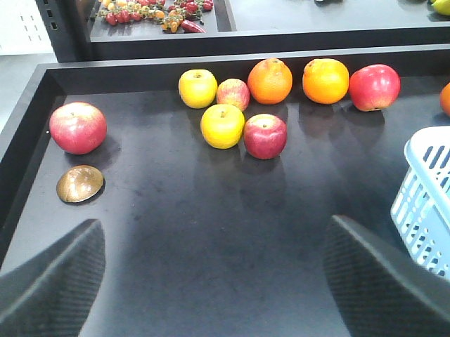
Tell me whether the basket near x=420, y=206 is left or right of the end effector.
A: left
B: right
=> B
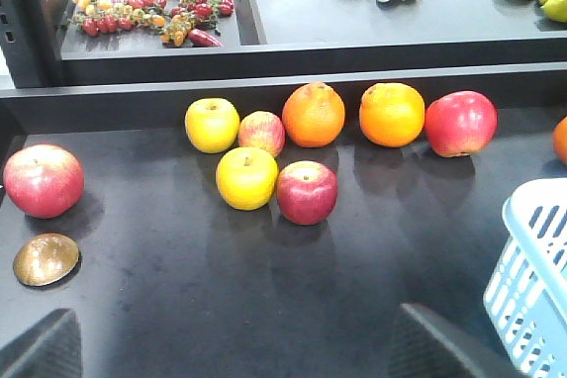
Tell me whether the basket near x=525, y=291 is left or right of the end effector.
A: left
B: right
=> B
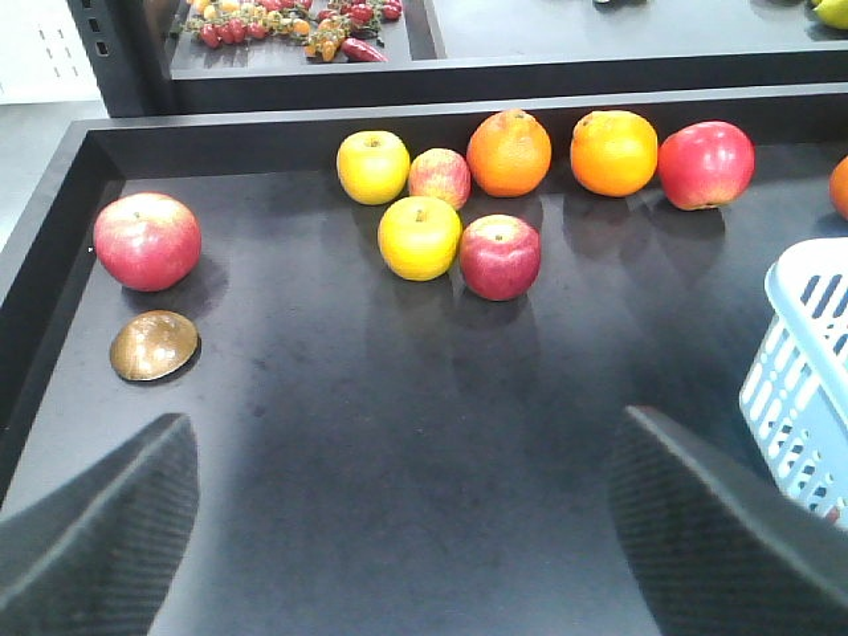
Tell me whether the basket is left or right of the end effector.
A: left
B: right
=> B
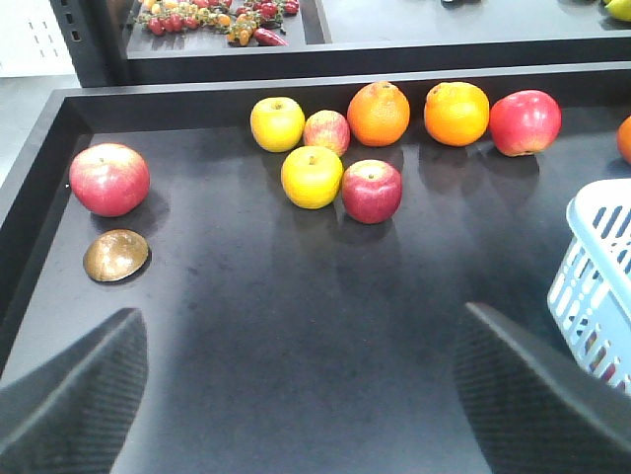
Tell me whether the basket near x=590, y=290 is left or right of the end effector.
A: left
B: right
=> B
